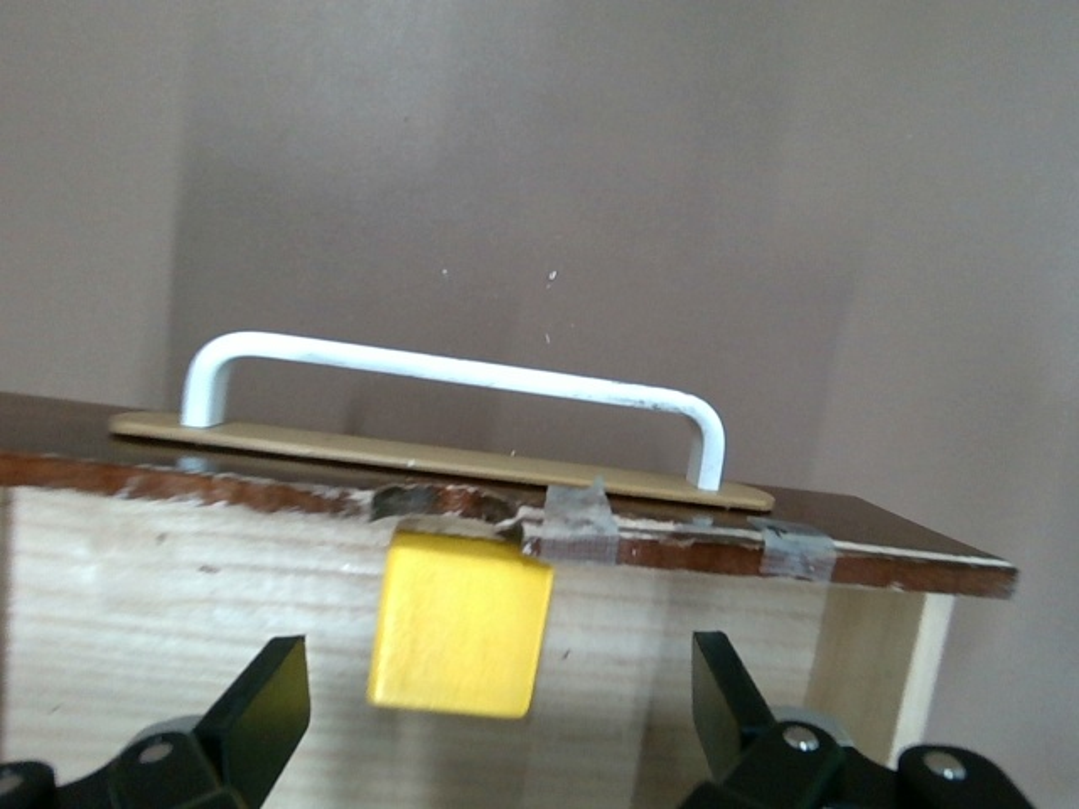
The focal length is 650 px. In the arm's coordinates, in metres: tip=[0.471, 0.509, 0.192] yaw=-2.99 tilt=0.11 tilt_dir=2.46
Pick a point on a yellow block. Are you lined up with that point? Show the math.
Yellow block: pixel (462, 610)
Going straight down, the gripper lands at: (499, 603)
Error right in the image ≈ -0.010 m
Error up in the image ≈ -0.001 m
Image right, in the arm's axes = (cos(yaw), sin(yaw)) = (cos(-2.99), sin(-2.99)) = (-0.989, -0.151)
Image up, in the arm's axes = (-sin(yaw), cos(yaw)) = (0.151, -0.989)
Move = error right × image right + error up × image up = -0.010 × (-0.989, -0.151) + (-0.001) × (0.151, -0.989) = (0.010, 0.002) m
New position = tip + move = (0.471, 0.509) + (0.010, 0.002) = (0.481, 0.511) m
Length of the move = √(0.010² + 0.002²) = 0.010 m
Lined up (within 0.02 m)? 0.010 < 0.02, so yes
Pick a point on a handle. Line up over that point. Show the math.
Handle: pixel (208, 375)
Going straight down, the gripper lands at: (499, 603)
Error right in the image ≈ -0.082 m
Error up in the image ≈ 0.064 m
Image right, in the arm's axes = (cos(yaw), sin(yaw)) = (cos(-2.99), sin(-2.99)) = (-0.989, -0.151)
Image up, in the arm's axes = (-sin(yaw), cos(yaw)) = (0.151, -0.989)
Move = error right × image right + error up × image up = -0.082 × (-0.989, -0.151) + 0.064 × (0.151, -0.989) = (0.091, -0.051) m
New position = tip + move = (0.471, 0.509) + (0.091, -0.051) = (0.562, 0.458) m
Length of the move = √(0.091² + (-0.051)²) = 0.104 m
Lined up to begin with (within 0.02 m)? 0.104 ≥ 0.02, so no
